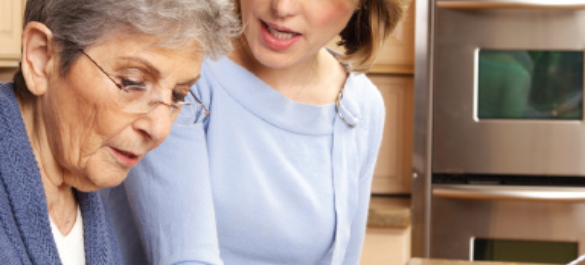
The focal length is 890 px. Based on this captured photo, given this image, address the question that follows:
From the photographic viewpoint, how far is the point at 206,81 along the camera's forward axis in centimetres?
114

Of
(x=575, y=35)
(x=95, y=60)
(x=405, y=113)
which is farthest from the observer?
(x=405, y=113)

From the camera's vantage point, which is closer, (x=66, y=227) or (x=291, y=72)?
(x=66, y=227)

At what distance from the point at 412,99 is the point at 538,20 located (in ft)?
2.06

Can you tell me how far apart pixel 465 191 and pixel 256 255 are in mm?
1846

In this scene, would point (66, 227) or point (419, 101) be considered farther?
point (419, 101)

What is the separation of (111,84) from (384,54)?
2.37 m

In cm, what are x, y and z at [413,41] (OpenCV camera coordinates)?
(44, -33, 320)

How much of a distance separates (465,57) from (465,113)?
0.18 meters

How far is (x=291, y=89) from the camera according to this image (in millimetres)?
1214

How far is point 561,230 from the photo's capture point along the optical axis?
9.42ft

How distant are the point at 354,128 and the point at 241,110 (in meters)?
0.19

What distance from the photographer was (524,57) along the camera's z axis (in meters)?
2.86

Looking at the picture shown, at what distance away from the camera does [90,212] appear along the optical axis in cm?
101

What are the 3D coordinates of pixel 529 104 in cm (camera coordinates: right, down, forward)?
(77, -9, 287)

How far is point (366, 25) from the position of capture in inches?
50.6

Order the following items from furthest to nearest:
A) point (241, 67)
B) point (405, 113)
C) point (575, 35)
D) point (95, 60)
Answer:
point (405, 113)
point (575, 35)
point (241, 67)
point (95, 60)

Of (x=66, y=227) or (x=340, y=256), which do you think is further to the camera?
(x=340, y=256)

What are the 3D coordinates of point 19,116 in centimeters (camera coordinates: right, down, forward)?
(-27, -2, 90)

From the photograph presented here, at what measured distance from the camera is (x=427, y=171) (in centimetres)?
293

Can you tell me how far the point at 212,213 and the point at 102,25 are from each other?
0.28 metres

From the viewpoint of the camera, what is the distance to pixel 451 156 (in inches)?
115

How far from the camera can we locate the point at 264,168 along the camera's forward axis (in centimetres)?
115
